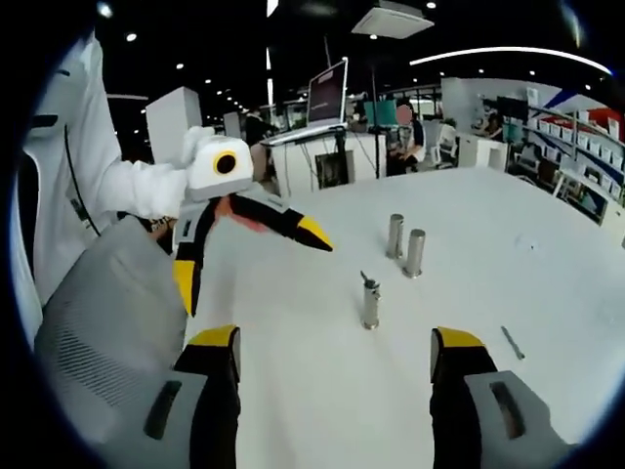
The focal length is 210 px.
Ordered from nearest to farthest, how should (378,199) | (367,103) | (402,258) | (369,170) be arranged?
(402,258)
(378,199)
(367,103)
(369,170)

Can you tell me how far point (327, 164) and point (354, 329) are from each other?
238.7 centimetres

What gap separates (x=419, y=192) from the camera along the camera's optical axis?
1.648 feet

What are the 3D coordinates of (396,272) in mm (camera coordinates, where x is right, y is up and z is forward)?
(99, -45, 272)

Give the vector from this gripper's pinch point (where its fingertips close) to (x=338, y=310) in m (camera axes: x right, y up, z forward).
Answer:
(0.011, -0.020, 0.106)

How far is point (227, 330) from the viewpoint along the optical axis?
0.094 metres

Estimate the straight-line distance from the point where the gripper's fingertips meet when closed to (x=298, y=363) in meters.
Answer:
0.085

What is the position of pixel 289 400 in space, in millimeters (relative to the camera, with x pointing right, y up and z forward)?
(-32, -144, 143)

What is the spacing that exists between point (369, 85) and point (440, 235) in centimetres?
176.7

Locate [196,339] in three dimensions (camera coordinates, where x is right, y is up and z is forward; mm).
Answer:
(-66, -51, 82)

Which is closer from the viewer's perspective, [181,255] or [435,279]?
[181,255]

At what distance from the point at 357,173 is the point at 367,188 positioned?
5.563 feet

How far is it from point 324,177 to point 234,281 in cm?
231.0

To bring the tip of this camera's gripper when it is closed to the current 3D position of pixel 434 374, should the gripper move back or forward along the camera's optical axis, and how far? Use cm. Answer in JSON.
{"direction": "back", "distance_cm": 4.8}

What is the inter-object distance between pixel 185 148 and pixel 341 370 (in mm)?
277

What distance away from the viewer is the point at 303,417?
12.8cm

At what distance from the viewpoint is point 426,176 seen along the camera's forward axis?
624 mm

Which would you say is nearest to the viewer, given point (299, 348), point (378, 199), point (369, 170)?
point (299, 348)

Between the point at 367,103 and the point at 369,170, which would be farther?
the point at 369,170

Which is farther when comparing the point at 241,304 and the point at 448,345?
the point at 241,304

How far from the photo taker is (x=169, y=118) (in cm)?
259.4

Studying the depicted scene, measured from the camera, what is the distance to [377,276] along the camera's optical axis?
271 mm

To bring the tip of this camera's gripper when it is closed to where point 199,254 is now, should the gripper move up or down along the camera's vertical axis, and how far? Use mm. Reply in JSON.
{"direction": "up", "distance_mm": 47}

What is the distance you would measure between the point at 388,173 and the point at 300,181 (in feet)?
3.328

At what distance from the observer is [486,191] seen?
48.1 cm

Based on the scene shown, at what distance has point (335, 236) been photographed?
367 mm

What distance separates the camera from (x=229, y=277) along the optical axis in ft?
0.995
